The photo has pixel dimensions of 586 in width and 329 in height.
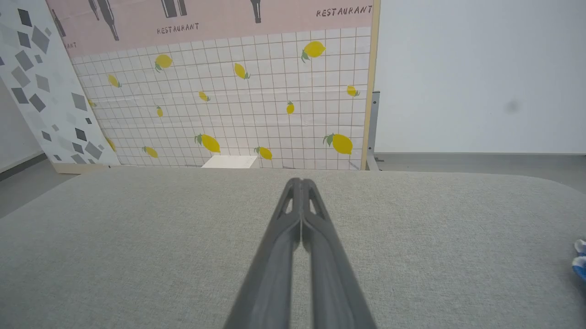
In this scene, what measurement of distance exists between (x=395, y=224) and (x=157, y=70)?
1.02m

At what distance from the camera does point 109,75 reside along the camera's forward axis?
37.33 inches

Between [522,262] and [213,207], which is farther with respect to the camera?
[213,207]

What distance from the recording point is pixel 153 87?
0.94m

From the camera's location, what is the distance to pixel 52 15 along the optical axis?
2.801 feet

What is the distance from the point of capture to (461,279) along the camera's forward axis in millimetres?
217

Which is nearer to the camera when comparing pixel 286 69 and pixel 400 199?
pixel 400 199

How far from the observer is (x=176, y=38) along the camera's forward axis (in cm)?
82.8

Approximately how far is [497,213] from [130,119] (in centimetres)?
130.6

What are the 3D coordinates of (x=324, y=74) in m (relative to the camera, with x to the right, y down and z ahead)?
(0.111, -0.317, 0.799)

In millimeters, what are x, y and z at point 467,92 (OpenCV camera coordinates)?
(699, -285, 892)

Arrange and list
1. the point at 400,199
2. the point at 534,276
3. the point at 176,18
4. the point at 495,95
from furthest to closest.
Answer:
1. the point at 495,95
2. the point at 176,18
3. the point at 400,199
4. the point at 534,276

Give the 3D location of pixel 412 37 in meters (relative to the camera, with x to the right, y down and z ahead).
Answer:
(0.446, -0.473, 0.836)

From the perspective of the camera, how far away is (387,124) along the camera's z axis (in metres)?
1.01

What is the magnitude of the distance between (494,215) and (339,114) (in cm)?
62.5

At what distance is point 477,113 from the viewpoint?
0.92 meters

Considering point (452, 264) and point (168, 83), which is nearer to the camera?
point (452, 264)

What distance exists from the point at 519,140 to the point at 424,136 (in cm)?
39.4

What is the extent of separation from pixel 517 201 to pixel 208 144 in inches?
40.10

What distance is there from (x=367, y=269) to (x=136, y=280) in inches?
9.92

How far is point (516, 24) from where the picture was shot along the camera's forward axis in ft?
2.48

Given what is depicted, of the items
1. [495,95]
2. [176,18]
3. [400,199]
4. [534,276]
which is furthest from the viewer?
[495,95]

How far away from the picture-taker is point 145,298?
22.7 cm
